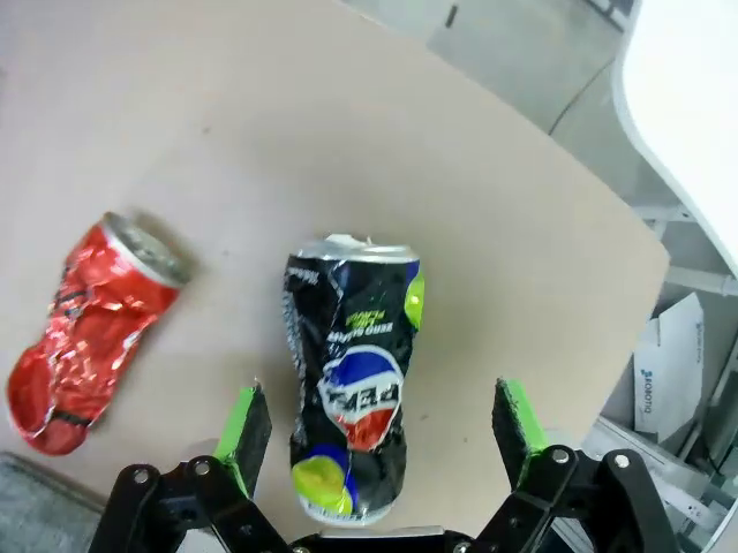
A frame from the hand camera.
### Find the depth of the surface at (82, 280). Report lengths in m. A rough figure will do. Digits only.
0.14

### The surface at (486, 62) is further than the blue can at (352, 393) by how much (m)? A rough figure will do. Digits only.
0.86

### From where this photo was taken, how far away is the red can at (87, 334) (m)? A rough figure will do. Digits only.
0.15

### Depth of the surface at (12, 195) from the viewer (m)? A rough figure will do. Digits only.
0.17

